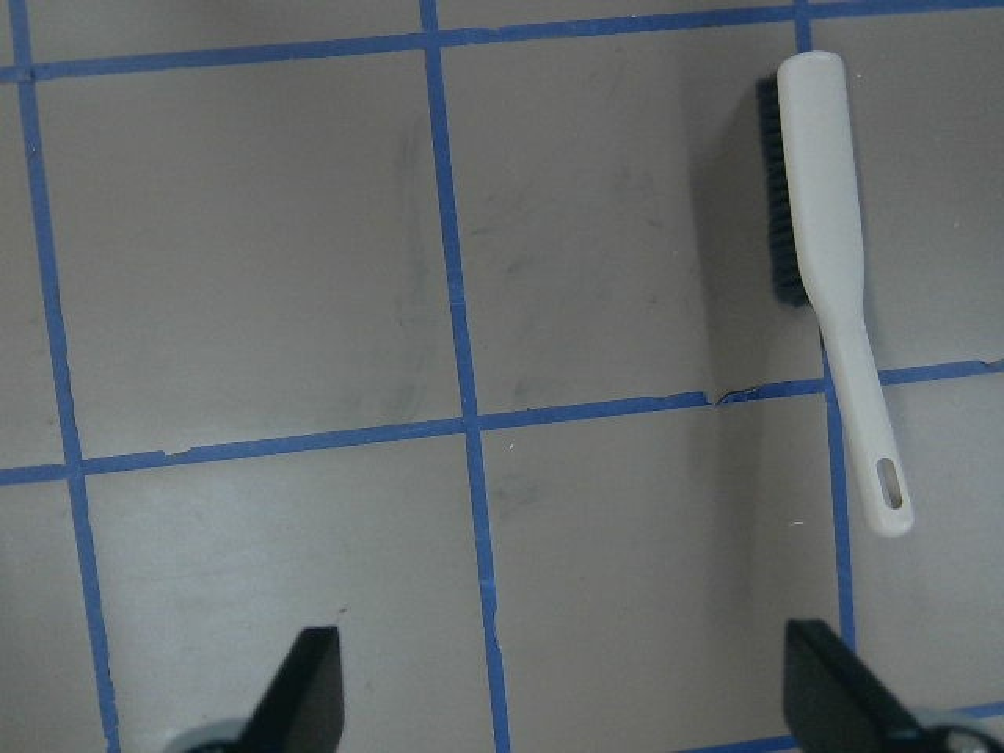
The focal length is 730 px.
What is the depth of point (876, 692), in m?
0.12
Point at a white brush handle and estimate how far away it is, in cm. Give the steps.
Position in the image: (810, 77)
Edge pixels: (803, 53), (877, 531)
Apparent span = √((877 - 803)² + (531 - 53)²) = 484 px
True span ≈ 27.5 cm
Depth = focal length × true span / apparent span = 730 × 27.5 / 484 = 41.5 cm
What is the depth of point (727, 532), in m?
0.48
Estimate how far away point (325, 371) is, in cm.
45.6
